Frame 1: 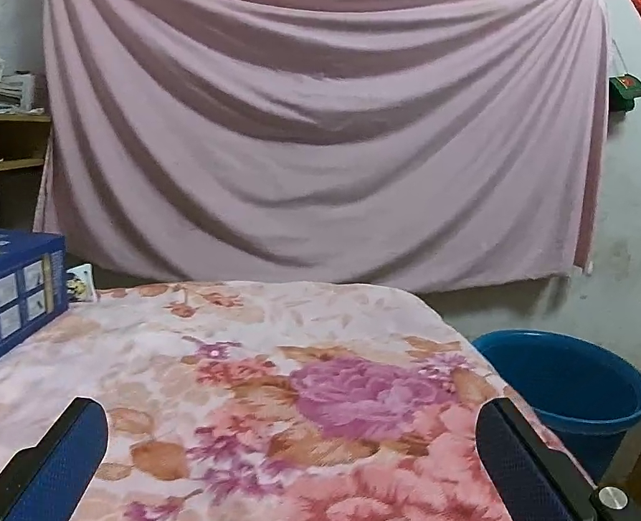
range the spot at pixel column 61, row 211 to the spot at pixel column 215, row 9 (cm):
74.4
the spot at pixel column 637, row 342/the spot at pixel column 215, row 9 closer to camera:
spot at pixel column 215, row 9
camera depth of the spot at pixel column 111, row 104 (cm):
109.2
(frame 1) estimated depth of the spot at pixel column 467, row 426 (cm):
27.0
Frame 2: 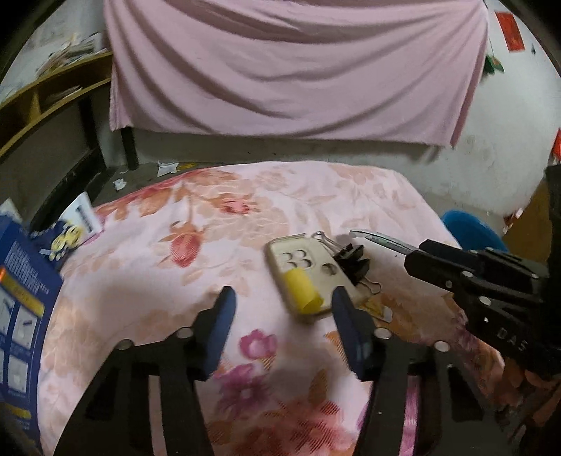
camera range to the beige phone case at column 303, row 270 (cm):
14.0
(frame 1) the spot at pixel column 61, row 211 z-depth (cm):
114.5
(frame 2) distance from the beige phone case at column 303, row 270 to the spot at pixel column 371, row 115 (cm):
95.8
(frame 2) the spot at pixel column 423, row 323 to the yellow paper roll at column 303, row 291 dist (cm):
9.8
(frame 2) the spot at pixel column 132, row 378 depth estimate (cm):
4.7
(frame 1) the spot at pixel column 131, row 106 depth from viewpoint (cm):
110.5
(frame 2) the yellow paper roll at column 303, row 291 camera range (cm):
12.6
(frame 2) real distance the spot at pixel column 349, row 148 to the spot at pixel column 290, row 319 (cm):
109.1
